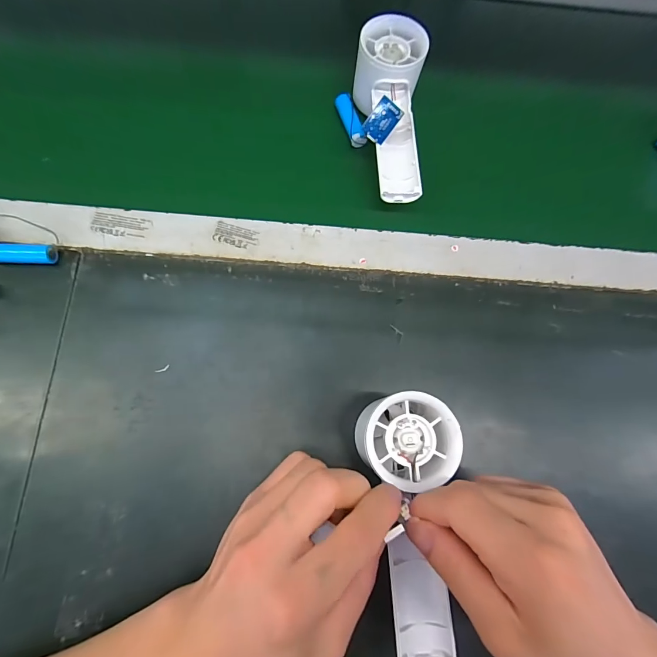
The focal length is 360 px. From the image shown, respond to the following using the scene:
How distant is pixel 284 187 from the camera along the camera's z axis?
1.226m

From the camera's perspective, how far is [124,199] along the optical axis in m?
0.970

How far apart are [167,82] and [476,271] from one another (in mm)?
1076

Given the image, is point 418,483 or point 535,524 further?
point 418,483

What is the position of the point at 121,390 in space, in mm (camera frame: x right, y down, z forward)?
(-151, 45, 257)

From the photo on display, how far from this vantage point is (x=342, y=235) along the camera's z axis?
0.992 feet

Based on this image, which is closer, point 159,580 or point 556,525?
point 556,525

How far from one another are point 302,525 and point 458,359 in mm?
178

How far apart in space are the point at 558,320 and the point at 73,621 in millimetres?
404

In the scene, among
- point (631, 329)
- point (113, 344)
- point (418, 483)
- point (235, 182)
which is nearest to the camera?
point (418, 483)

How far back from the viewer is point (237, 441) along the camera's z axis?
25.9 cm

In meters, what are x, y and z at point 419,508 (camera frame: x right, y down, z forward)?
(0.048, 0.095, 0.189)

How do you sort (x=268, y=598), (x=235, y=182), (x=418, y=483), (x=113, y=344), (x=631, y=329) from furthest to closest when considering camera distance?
(x=235, y=182) → (x=631, y=329) → (x=113, y=344) → (x=418, y=483) → (x=268, y=598)

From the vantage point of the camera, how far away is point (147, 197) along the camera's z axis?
1027mm

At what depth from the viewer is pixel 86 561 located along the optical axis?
0.751 feet

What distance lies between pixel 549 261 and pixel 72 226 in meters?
0.398

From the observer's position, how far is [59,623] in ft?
0.716

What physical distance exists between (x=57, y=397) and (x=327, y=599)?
231 mm

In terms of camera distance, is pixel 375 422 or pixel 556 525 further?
pixel 375 422

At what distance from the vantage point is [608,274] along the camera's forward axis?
31.0 centimetres

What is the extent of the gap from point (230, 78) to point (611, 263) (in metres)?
1.122

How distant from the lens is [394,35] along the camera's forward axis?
12.34 inches

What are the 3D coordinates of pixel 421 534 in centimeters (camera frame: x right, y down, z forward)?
(4.8, 10.7, 18.6)
